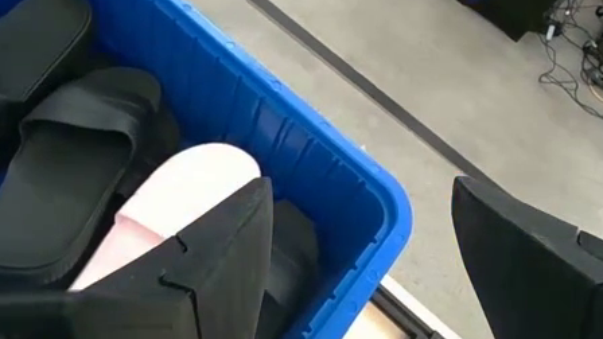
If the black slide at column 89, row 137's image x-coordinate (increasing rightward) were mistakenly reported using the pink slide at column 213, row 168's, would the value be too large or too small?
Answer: too large
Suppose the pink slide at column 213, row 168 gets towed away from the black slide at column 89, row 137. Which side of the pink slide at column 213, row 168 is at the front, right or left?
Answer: right
